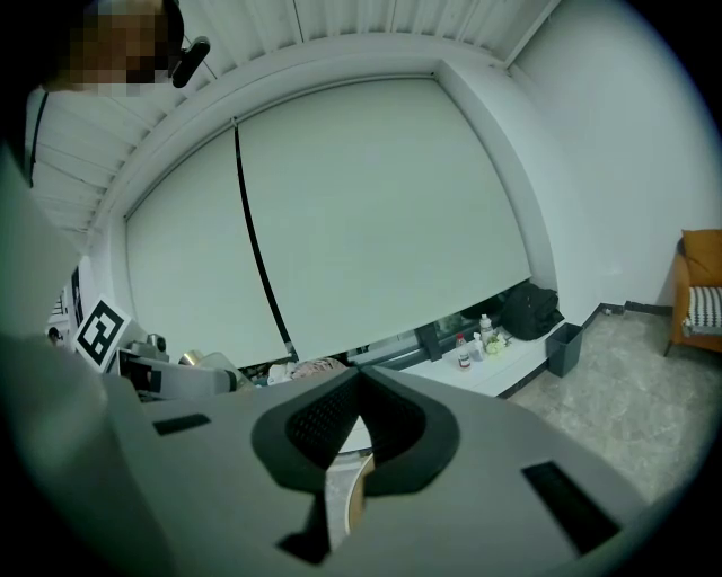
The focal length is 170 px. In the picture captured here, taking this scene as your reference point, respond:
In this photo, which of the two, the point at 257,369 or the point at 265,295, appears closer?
the point at 265,295

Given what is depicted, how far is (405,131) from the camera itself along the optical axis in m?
0.885

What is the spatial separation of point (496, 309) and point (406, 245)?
1031 millimetres

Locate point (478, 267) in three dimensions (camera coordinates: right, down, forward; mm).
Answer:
(738, -102, 930)

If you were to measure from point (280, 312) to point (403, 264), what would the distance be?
76.7 cm

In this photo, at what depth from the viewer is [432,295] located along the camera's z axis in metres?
0.939

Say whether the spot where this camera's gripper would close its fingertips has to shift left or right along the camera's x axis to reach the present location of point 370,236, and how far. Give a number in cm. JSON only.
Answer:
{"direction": "right", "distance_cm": 6.7}

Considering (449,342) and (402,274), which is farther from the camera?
(449,342)

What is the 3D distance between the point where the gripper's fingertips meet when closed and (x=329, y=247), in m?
0.875

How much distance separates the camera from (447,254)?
92.7 centimetres

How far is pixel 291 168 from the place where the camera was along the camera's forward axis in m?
0.901

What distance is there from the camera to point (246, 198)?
913mm

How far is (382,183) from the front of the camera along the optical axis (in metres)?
0.906

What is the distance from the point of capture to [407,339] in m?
1.256

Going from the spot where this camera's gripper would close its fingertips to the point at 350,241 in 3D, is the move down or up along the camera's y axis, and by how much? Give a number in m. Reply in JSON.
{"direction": "up", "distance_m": 0.288}

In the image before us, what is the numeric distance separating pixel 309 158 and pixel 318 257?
642 millimetres

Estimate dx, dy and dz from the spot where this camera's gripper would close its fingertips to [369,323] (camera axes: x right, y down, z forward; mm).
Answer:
(62, 173, 843)

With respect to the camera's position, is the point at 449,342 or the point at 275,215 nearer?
the point at 275,215

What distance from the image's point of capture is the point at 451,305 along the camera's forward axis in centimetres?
94.2

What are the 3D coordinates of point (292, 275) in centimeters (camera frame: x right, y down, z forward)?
(-38.4, -4.9, 93.7)

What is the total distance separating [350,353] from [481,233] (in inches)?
50.74

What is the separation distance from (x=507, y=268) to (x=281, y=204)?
150.0cm

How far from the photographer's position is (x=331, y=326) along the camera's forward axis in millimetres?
951

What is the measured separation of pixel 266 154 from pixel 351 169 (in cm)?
60.1

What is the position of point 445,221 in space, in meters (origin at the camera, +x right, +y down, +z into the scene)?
(0.505, -0.373, 0.916)
